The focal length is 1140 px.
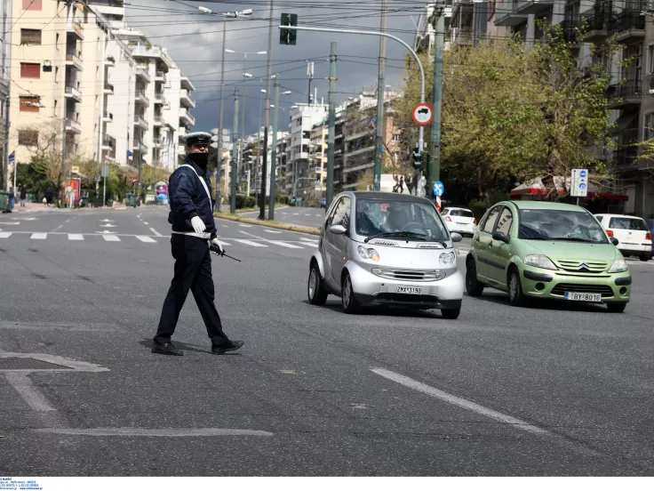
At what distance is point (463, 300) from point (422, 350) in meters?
7.39

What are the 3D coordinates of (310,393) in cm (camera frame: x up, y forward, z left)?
(-104, 801, 12)

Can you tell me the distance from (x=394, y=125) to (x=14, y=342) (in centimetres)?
6774

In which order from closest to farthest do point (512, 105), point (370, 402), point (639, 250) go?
point (370, 402)
point (639, 250)
point (512, 105)

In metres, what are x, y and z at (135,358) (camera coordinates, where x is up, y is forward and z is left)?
(-0.94, 9.49, 1.59)

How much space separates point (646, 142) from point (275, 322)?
1378 inches

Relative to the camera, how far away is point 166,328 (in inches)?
387

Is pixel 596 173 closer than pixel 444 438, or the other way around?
pixel 444 438

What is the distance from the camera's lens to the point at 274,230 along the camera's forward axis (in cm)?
5131

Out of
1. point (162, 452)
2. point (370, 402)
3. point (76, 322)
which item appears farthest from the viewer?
point (76, 322)

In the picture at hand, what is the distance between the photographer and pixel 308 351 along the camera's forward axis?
34.2ft

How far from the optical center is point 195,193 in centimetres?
983

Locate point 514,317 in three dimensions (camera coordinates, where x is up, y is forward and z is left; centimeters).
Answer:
(-96, 1537, -252)

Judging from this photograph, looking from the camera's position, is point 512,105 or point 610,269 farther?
point 512,105

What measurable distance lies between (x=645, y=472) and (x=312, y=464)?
1.66 meters

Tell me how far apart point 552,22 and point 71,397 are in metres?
62.9

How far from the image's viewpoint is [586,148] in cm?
5834

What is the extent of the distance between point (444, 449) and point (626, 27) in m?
54.0

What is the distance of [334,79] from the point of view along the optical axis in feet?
169

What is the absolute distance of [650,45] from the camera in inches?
2152

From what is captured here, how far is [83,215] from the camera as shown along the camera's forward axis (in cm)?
6131

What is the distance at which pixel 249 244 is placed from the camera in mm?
35344

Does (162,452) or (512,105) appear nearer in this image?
(162,452)
